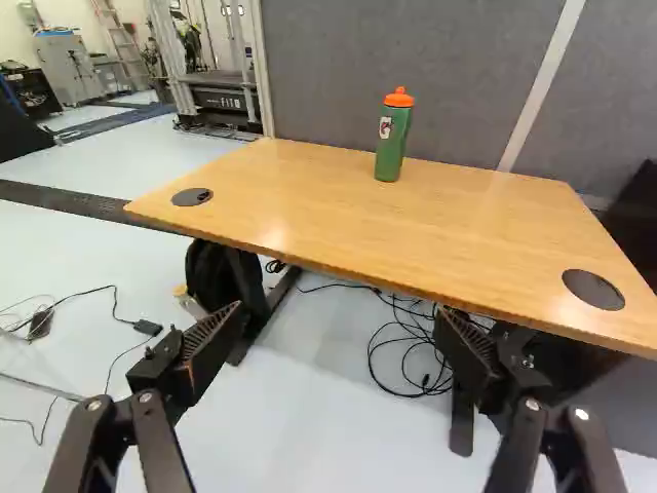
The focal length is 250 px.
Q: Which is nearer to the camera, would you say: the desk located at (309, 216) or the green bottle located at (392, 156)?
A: the desk
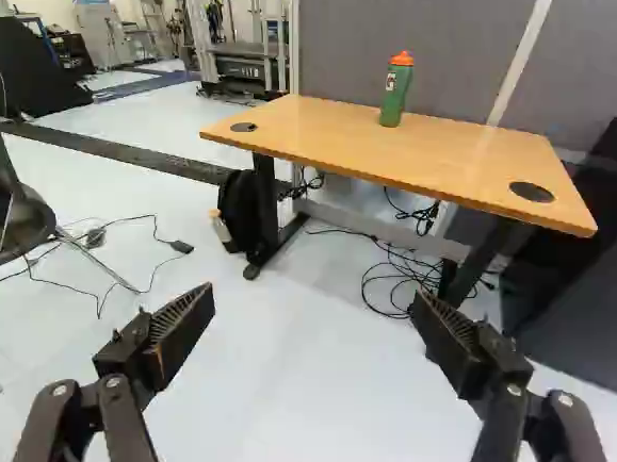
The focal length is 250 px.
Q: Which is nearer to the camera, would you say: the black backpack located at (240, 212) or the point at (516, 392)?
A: the point at (516, 392)
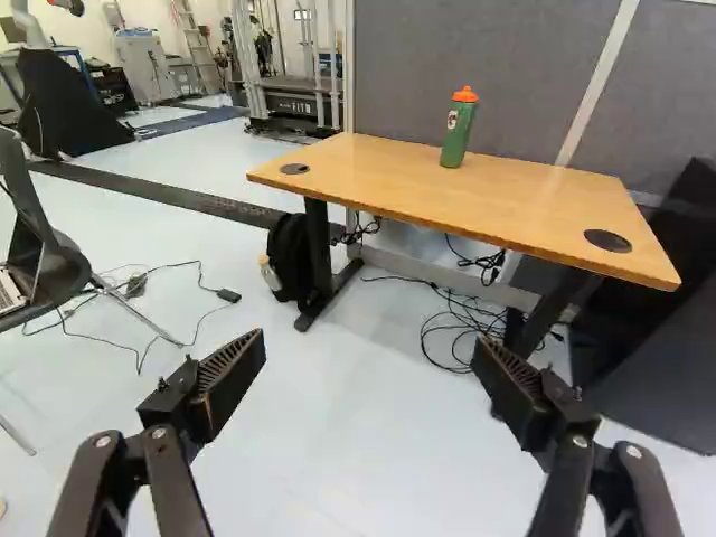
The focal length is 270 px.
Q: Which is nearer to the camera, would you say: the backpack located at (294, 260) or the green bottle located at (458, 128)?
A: the green bottle
